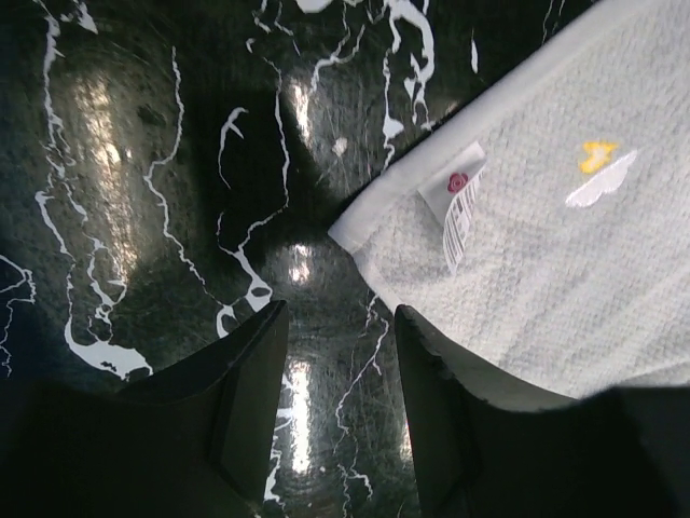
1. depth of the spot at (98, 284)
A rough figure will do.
15 cm
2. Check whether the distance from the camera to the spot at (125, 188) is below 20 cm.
yes
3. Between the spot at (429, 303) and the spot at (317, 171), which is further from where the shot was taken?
the spot at (429, 303)
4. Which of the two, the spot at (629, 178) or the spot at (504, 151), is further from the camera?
the spot at (629, 178)
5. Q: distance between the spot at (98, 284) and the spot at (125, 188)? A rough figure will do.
4 cm
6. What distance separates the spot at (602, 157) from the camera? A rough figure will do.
19 cm
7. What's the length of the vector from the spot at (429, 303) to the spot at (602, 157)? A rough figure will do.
10 cm
